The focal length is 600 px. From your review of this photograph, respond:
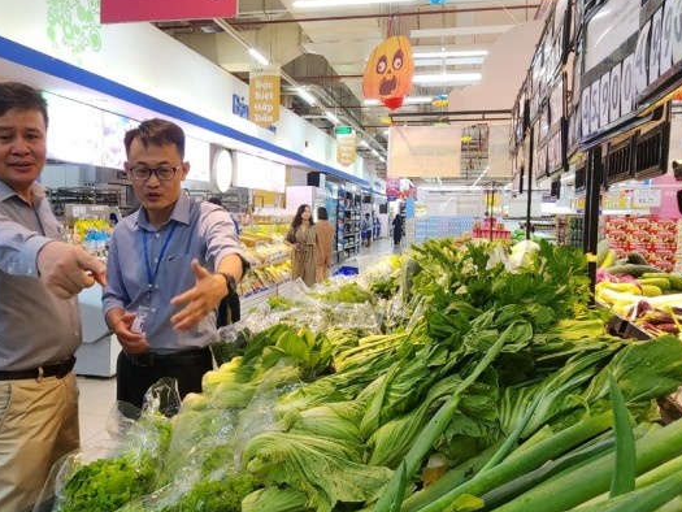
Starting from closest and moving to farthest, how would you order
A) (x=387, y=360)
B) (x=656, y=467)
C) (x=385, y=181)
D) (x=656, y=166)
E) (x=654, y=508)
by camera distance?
1. (x=654, y=508)
2. (x=656, y=467)
3. (x=387, y=360)
4. (x=656, y=166)
5. (x=385, y=181)

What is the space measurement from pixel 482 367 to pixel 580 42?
1.98m

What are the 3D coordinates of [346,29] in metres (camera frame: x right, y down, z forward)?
(0.07, -3.75, 9.92)

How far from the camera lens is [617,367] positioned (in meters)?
1.21

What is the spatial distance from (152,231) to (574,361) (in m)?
1.88

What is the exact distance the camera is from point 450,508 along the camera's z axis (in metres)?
0.80

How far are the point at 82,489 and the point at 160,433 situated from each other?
1.08 feet

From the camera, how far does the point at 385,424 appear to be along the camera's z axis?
1301 millimetres

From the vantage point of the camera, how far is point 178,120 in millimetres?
9356

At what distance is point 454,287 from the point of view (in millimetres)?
2054

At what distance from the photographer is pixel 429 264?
2774 mm

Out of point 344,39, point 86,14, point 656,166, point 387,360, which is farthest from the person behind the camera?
point 344,39

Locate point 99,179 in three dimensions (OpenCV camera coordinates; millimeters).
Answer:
(-4341, -1362, 10468)

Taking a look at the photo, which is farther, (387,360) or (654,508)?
(387,360)

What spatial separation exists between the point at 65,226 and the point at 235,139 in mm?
5238

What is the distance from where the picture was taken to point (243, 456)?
4.31 ft

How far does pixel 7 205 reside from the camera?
2077 mm

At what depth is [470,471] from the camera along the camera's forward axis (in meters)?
1.08

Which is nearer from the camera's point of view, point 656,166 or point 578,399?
point 578,399

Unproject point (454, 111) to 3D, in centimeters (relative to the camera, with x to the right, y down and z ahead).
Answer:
(141, -183, 765)

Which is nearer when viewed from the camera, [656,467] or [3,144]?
[656,467]

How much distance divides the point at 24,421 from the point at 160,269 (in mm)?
796

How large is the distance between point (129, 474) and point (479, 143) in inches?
567
